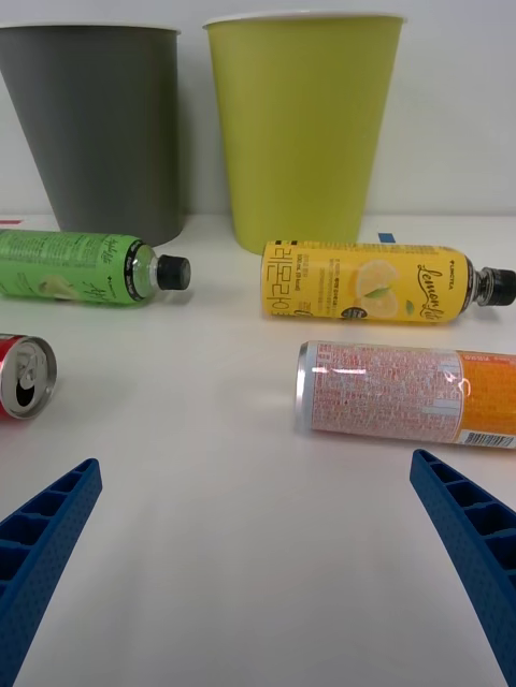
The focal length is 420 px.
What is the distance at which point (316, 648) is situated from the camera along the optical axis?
0.16 meters

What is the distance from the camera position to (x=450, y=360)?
9.00 inches

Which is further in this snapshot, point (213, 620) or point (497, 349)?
point (497, 349)

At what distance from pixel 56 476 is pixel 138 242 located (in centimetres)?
22.2

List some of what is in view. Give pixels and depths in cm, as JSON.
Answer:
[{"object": "red can", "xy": [23, 376], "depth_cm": 26.1}, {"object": "gray bin", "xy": [103, 118], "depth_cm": 43.2}]

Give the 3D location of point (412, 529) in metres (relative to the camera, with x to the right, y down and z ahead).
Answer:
(0.075, 0.090, 0.202)

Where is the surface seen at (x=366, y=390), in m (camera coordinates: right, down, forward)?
(0.059, 0.025, 0.226)

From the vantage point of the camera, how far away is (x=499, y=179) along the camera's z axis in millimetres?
606

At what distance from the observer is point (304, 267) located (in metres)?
0.34

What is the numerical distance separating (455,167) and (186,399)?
541mm

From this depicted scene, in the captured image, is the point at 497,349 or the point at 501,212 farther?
the point at 501,212

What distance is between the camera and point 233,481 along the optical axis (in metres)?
0.23

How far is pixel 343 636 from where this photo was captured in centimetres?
16.5

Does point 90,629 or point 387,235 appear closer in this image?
point 90,629

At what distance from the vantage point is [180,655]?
160mm

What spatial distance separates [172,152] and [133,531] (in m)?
0.45

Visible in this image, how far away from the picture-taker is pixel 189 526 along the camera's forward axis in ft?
0.68

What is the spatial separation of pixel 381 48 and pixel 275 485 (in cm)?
39.8
